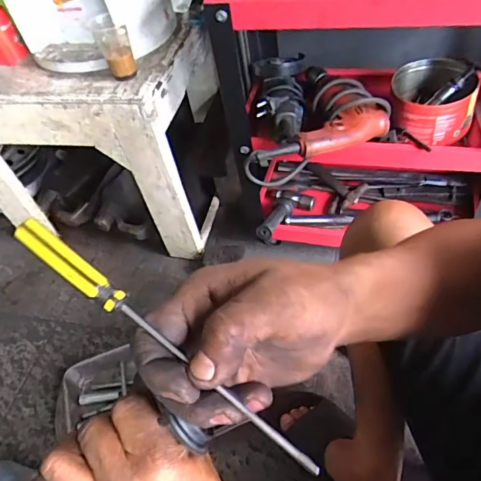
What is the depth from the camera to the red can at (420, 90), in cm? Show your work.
Opposite edges: (437, 57), (436, 146)
Real span parallel to the image plane ≈ 15.7 cm
Span in the image = √((437 - 436)² + (146 - 57)²) = 89 px
Focal length ≈ 430 px
Distance = focal length × real span / span in the image = 430 × 15.7 / 89 = 75.9 cm
